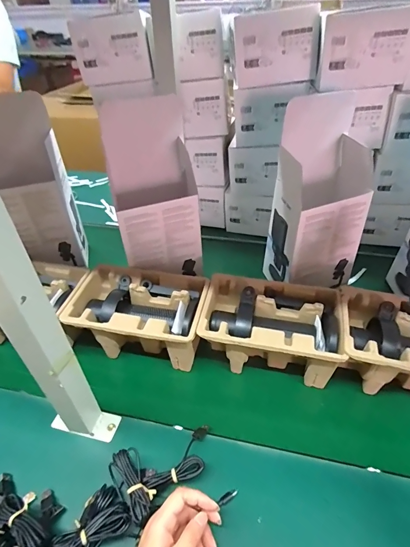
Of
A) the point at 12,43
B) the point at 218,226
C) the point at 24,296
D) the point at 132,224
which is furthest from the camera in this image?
the point at 12,43

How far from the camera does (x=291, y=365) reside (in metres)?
0.56

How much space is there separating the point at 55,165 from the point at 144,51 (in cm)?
29.8

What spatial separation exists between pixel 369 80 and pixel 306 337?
1.572ft

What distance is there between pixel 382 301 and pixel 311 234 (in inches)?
6.34

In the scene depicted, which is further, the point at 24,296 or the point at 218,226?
the point at 218,226

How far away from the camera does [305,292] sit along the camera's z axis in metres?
0.57

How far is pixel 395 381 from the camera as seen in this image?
53.9 cm

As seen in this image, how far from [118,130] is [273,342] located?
44.1 centimetres

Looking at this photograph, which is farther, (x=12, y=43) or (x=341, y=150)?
(x=12, y=43)

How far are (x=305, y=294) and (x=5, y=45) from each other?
121.0 centimetres

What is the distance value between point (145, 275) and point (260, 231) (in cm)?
35.6

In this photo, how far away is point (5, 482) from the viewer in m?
0.43

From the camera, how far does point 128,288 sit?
1.922ft

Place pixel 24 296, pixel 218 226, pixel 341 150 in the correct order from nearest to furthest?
pixel 24 296, pixel 341 150, pixel 218 226

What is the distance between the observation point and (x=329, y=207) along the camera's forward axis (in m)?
0.55

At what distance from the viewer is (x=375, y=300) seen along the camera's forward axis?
549 mm

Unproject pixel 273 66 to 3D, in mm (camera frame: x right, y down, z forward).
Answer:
(129, -389, 611)

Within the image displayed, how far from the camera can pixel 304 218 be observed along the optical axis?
1.788 feet

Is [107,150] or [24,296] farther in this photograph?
[107,150]

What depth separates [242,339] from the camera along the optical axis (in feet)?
1.62

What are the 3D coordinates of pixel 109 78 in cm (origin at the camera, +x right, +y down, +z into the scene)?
(-20.2, -41.2, 68.6)

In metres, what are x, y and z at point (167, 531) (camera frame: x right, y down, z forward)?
(-0.039, 0.272, 0.344)
